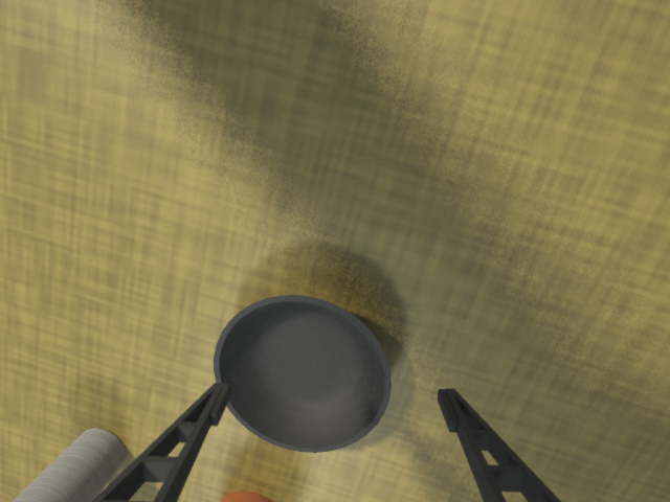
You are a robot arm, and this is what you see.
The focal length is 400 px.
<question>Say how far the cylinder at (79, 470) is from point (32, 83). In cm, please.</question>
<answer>21.0 cm.</answer>
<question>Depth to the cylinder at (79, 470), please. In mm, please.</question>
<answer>229 mm.</answer>
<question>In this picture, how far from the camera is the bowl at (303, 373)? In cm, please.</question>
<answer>21.8 cm.</answer>
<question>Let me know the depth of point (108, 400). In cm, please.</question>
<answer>24.9 cm.</answer>
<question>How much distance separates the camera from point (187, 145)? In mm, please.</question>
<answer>195 mm.</answer>
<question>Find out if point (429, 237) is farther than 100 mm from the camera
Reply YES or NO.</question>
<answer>YES.</answer>
